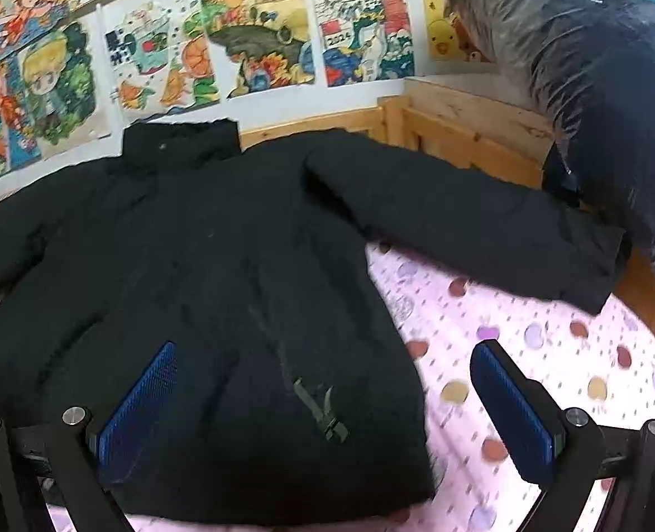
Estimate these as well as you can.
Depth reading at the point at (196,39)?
664 millimetres
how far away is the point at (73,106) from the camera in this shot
666 millimetres
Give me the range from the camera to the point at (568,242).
279 millimetres
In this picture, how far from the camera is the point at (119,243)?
397 millimetres
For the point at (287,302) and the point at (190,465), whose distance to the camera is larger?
the point at (287,302)
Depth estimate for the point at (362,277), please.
274 millimetres
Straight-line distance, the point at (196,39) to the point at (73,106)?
388 millimetres
